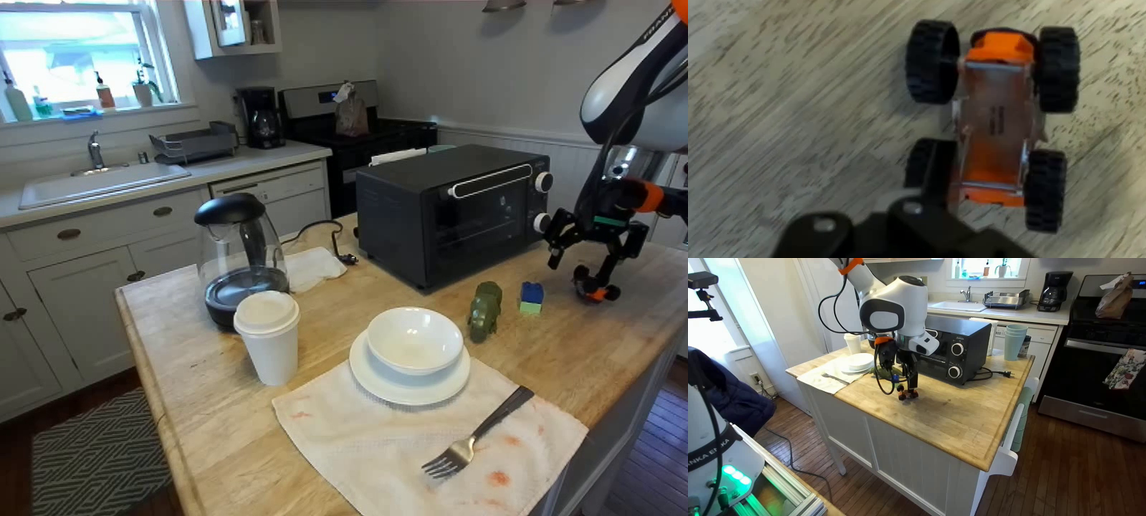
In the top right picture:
Question: Say how far the surface at (723, 29) is from the orange-and-black toy car @ (996, 129).
Answer: 0.098 m

Question: From the camera's viewpoint, is the surface at (892, 160) closer in than the orange-and-black toy car @ (996, 129)? Return a boolean.
Answer: false

Question: For this image, determine the depth of the surface at (706, 36).
Answer: 0.179 m

Question: Give the depth of the surface at (878, 157) relative to the camera.
Answer: 0.200 m

Question: The surface at (892, 160) to the surface at (706, 36), how far?
Answer: 0.078 m

Question: What's the z-distance of the surface at (1132, 239) from the camera?
Answer: 0.224 m

Question: From where this photo was taken, how far away is the surface at (1000, 27)?
Answer: 0.185 m

Question: Find the distance between the surface at (1022, 70) and the camera.
Answer: 0.152 m

